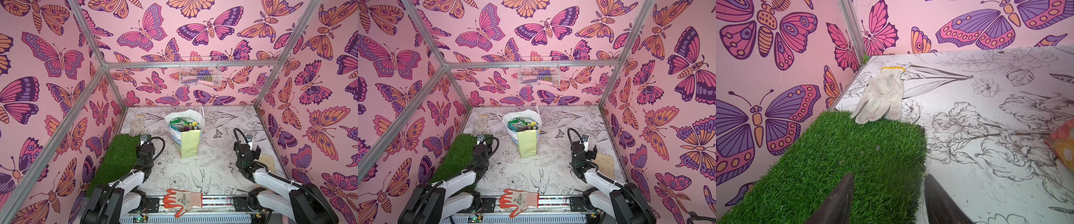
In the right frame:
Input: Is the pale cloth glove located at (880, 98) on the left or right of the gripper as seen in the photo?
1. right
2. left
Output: 2.
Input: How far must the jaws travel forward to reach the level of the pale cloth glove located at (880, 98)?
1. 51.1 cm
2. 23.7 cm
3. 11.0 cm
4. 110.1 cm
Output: 2.
